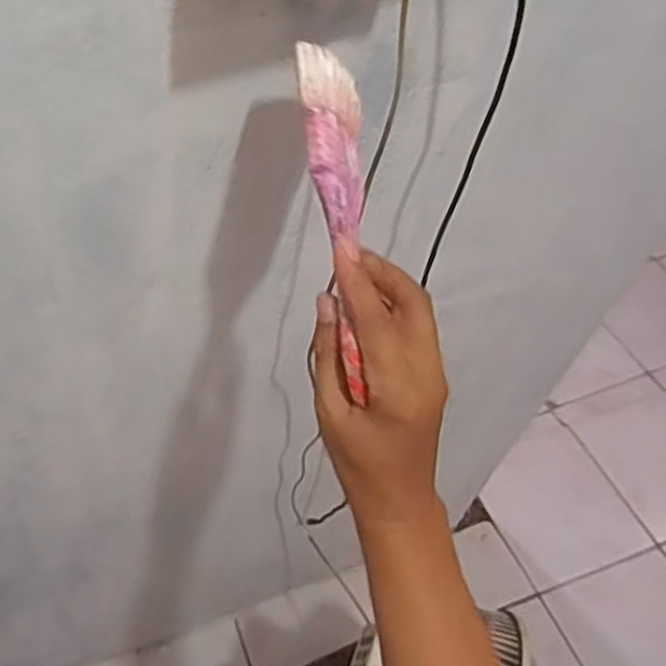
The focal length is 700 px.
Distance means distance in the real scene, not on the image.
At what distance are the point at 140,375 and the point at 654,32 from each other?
0.538m

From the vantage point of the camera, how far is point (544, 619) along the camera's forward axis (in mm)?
1577

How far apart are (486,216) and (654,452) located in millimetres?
1421

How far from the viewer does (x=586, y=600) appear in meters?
1.722

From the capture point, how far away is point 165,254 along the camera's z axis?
21.02 inches

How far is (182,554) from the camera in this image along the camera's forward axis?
1.072 meters

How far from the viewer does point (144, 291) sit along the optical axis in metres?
0.556

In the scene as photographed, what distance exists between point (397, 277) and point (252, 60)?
0.167 meters

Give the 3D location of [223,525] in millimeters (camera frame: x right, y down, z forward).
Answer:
(-174, 275, 1038)

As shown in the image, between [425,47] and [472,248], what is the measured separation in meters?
0.295

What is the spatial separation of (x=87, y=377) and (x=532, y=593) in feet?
4.179

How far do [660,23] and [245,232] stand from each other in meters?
0.387

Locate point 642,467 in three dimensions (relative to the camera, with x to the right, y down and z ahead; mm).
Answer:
(717, 308, 1937)

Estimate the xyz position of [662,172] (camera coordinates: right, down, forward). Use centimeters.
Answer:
(34.3, -18.3, 83.4)

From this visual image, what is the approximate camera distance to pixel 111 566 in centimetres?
101.9

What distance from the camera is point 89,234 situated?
474mm

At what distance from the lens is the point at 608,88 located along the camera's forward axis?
2.160ft

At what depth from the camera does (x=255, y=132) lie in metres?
0.479
